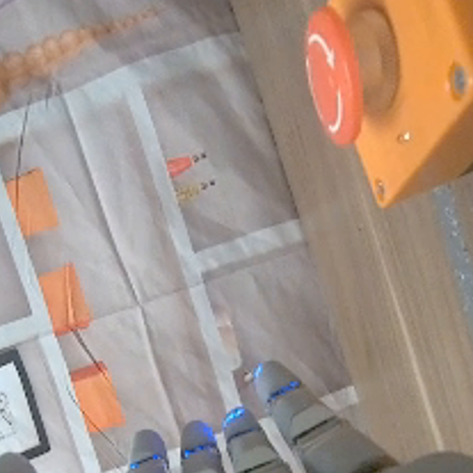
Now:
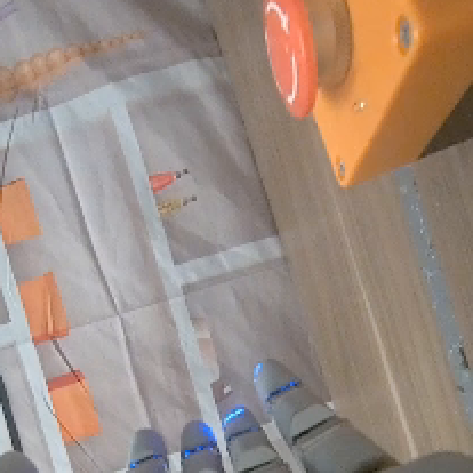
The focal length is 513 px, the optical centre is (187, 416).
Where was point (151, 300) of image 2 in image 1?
[172, 289]
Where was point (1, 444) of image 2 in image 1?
[27, 436]
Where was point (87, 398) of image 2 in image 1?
[110, 389]
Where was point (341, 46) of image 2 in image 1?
[387, 80]
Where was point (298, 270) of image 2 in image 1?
[319, 255]
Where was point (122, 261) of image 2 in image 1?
[141, 250]
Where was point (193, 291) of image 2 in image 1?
[212, 278]
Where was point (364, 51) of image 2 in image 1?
[412, 87]
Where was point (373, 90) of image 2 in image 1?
[420, 125]
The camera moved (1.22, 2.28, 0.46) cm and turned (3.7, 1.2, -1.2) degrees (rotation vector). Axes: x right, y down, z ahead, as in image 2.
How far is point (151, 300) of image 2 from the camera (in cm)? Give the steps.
In image 1: (172, 289)
Lens distortion: small, but non-square pixels can throw off triangulation
Depth: about 52.5 cm
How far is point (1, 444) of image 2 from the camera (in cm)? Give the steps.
In image 1: (27, 436)
Lens distortion: small
With the camera's turn undone = (27, 436) rotated by (-3.7, -1.2, 1.2) degrees = (14, 466)
Parallax in y = 466 - 444 = 22 px
Pixels from centre = 466 - 416 = 50 px
Depth = (focal length * move down - pixels from centre * move ahead) / parallax = (513 * 2.28 - 50 * 0.46) / 22 = (1169.64 - 23) / 22 = 1146.64 / 22 = 52.1 cm
